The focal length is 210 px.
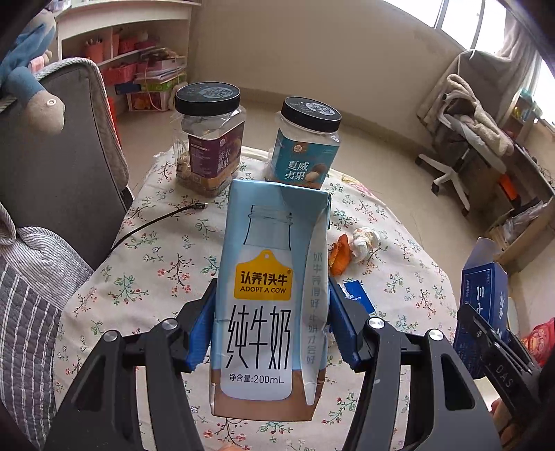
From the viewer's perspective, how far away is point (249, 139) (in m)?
0.99

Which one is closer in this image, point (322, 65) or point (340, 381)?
point (340, 381)

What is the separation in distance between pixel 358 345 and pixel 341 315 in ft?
0.06

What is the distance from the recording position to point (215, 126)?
250 mm

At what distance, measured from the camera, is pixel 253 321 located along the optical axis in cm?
8.5

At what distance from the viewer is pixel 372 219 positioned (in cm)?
38.6

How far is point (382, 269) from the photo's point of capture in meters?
0.32

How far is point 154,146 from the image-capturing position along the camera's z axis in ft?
2.89

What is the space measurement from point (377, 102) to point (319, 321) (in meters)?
1.62

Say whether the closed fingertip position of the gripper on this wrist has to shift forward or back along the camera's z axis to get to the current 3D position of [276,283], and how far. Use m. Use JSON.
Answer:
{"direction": "back", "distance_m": 0.040}

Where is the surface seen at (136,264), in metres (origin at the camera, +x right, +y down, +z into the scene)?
(-0.183, 0.046, 0.242)

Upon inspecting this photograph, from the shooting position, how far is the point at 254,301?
8.7 centimetres

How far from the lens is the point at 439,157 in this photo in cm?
130.2

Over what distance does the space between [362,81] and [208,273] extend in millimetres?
1516

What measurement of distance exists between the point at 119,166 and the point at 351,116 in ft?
4.90

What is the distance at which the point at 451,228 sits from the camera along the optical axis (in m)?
0.90

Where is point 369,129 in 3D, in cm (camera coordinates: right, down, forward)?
(71.8, -74.9, 135.5)

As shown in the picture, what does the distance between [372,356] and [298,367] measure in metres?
0.04

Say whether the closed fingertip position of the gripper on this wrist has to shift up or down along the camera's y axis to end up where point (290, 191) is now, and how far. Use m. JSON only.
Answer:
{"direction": "up", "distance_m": 0.053}

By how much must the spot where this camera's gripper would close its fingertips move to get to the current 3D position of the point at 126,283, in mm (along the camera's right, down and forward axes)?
(-189, 35, 93)

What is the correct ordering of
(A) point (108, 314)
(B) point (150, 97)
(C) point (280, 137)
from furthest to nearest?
(B) point (150, 97)
(C) point (280, 137)
(A) point (108, 314)

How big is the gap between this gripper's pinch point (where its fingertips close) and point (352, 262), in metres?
0.23

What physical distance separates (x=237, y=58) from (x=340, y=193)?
4.332 feet

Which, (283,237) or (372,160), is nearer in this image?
(283,237)

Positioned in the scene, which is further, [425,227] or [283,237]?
[425,227]

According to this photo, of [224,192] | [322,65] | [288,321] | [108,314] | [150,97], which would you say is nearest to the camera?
[288,321]

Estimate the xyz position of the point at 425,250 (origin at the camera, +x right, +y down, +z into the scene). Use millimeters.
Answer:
(655, 89, 750)
